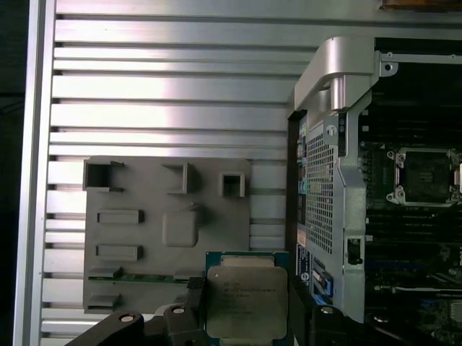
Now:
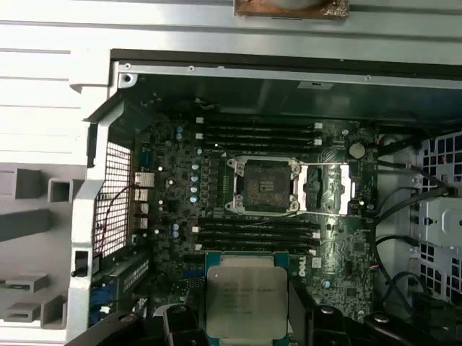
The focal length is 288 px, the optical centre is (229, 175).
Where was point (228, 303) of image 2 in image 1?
moved
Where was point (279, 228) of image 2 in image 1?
[439, 218]
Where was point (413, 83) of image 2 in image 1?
out of view
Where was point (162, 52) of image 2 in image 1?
[425, 41]
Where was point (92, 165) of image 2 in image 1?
[344, 154]
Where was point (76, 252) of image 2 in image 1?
[348, 240]
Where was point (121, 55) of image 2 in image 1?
[384, 43]
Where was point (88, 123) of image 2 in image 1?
[337, 113]
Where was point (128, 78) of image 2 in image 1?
[388, 67]
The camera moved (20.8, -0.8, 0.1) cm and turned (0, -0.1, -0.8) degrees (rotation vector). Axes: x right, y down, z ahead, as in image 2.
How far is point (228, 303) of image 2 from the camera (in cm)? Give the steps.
Same point in image 1: it moved, so can't triangulate
Depth ~ 15.0 cm
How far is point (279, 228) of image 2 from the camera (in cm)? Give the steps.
Same point in image 1: (439, 218)
Lens distortion: small
Corrected for the turn = (439, 218) rotated by (0, 0.1, 0.8) degrees = (439, 221)
Disparity in x = 439 - 279 = 160 px
Pixels from centre = 439 - 229 = 210 px
Depth = (focal length * move right - pixels from centre * move ahead) / disparity = (288 * 20.8 - 210 * 0.1) / 160 = (5990.4 - 21) / 160 = 5969.4 / 160 = 37.3 cm
